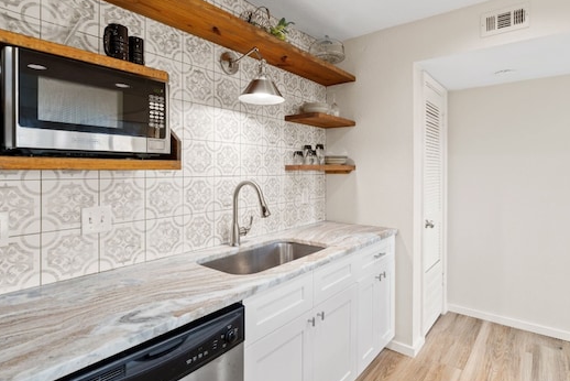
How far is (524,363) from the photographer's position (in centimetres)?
239

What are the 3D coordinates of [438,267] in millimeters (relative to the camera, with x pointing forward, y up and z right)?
(3060, -713, 1445)

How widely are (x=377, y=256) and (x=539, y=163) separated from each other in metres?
1.72

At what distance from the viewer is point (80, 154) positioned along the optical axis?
1.18 meters

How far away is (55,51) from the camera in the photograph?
106cm

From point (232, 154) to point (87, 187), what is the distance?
33.5 inches

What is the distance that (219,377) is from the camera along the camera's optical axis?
4.04 ft

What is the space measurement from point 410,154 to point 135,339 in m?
2.14

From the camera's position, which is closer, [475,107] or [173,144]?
[173,144]

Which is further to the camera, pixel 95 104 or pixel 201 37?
pixel 201 37

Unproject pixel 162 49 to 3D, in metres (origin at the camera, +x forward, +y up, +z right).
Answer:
(1.65, 0.73, -0.63)

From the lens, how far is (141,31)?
1.57 m

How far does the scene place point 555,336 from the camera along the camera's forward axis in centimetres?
273

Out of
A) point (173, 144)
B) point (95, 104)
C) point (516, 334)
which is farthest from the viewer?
point (516, 334)

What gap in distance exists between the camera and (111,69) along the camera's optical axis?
1203 mm

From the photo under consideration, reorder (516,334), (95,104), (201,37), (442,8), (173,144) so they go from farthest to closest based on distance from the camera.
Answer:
(516,334), (442,8), (201,37), (173,144), (95,104)

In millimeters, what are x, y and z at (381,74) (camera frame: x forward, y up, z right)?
(2560, 942, 780)

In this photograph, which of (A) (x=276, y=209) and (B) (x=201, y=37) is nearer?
(B) (x=201, y=37)

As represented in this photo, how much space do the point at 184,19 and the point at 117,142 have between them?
79cm

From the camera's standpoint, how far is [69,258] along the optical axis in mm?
1399

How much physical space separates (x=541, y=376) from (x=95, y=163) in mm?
2989

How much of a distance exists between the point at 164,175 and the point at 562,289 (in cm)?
322

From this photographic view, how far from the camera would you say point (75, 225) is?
1.41 m
